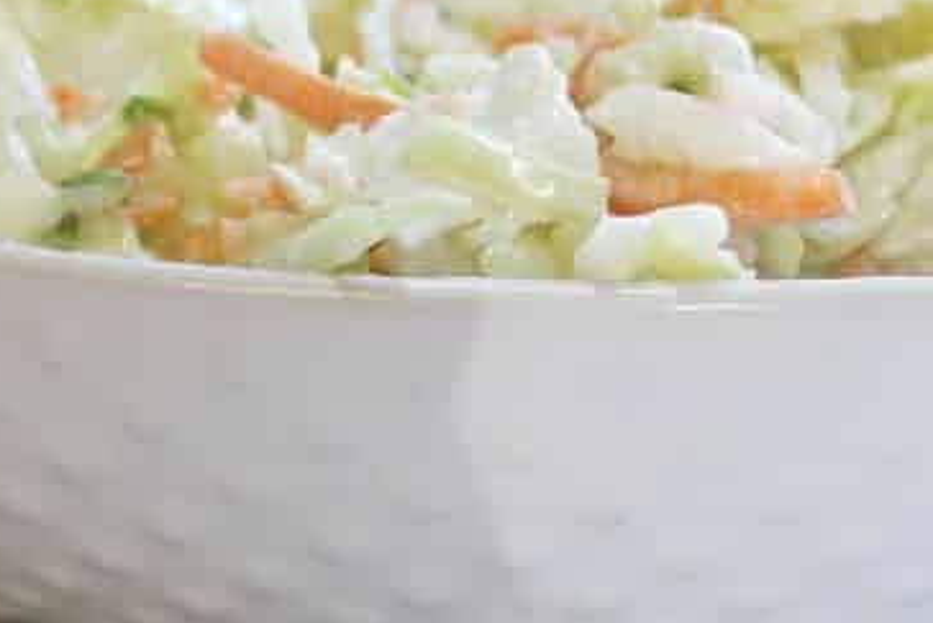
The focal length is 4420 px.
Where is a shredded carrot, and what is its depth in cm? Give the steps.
Pixel: (729, 191)
Endpoints: (611, 183), (852, 201)
Size in pixels = √((852 - 611)² + (201 - 183)²) = 242 px
Physical size ≈ 2.3 cm
Distance from the camera = focal length · physical size / size in pixels = 4420 · 2.3 / 242 = 42.0 cm
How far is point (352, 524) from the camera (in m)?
0.413
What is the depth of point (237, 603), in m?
0.430
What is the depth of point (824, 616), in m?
0.422
